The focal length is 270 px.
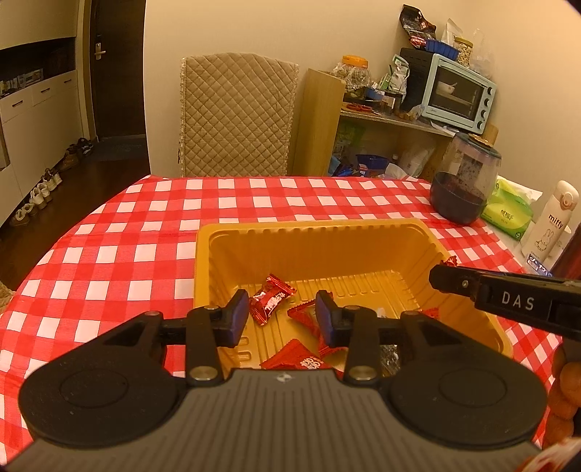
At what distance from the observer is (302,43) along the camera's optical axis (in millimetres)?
992

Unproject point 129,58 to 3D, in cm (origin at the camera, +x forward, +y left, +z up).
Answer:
(198.0, 153.3, 171.0)

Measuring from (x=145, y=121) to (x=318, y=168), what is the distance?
2.711 feet

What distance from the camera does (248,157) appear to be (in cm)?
104.0

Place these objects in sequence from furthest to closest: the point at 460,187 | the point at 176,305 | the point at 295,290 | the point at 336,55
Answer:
the point at 336,55, the point at 460,187, the point at 295,290, the point at 176,305

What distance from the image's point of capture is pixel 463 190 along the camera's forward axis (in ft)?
1.357

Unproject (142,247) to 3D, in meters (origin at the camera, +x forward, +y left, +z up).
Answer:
(0.316, 0.182, -0.022)

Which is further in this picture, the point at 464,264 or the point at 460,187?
the point at 460,187

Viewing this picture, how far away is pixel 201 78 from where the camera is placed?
32.47 inches

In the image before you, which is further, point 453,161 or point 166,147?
point 166,147

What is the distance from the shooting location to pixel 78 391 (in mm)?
42

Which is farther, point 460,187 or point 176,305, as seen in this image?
point 460,187

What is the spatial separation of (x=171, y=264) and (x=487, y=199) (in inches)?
21.72

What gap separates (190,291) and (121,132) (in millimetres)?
2969

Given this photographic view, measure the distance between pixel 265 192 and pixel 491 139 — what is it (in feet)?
4.237

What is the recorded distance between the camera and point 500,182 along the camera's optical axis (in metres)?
0.464

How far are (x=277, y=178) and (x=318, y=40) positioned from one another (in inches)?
36.20

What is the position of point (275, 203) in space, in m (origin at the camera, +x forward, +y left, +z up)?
(0.431, 0.012, 0.041)

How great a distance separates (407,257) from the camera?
12.77 inches

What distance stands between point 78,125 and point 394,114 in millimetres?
2870

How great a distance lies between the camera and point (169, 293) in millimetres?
269

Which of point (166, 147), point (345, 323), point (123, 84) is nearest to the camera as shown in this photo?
point (345, 323)

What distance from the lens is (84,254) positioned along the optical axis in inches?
11.27
